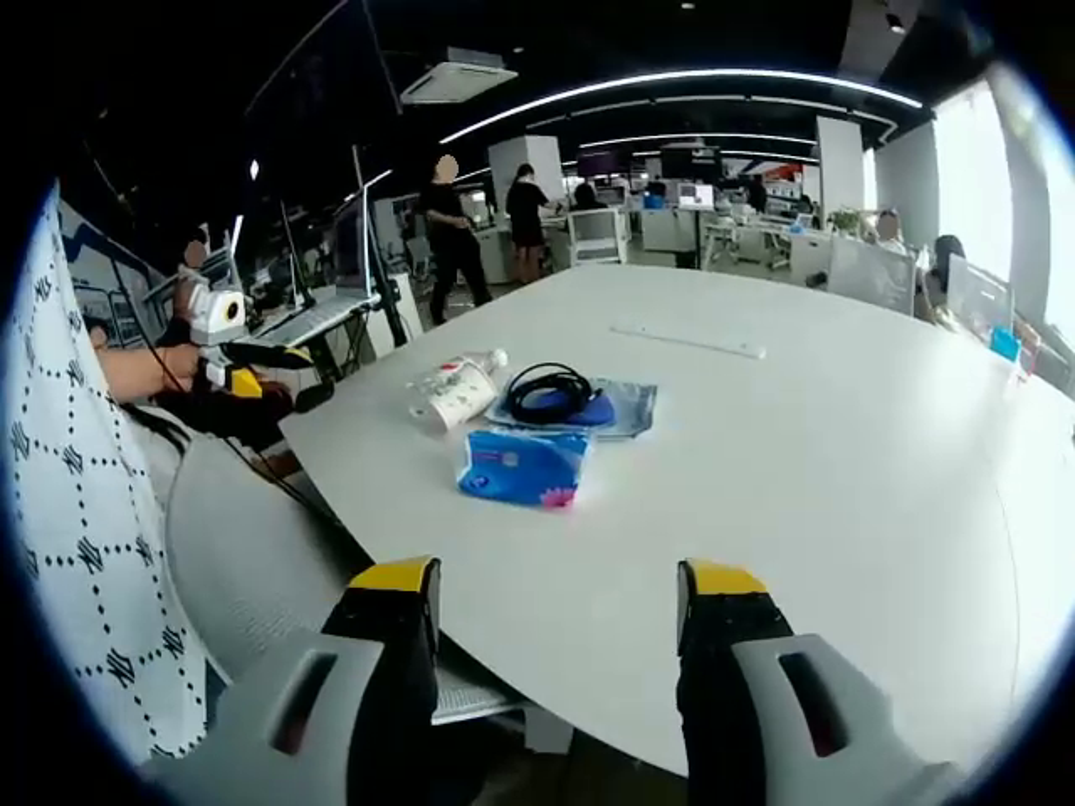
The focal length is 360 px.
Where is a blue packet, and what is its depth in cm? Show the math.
Pixel: (516, 469)
Edges: (522, 503), (525, 436)
Size in pixels = √((525 - 522)² + (503 - 436)²) = 67 px
True size ≈ 7.0 cm
Distance from the camera = focal length × true size / size in pixels = 360 × 7.0 / 67 = 37.6 cm
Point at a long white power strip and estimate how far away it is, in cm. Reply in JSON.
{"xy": [736, 348], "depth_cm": 55.8}
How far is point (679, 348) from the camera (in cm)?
58.3
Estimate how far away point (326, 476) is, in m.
0.412
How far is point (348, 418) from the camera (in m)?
0.538
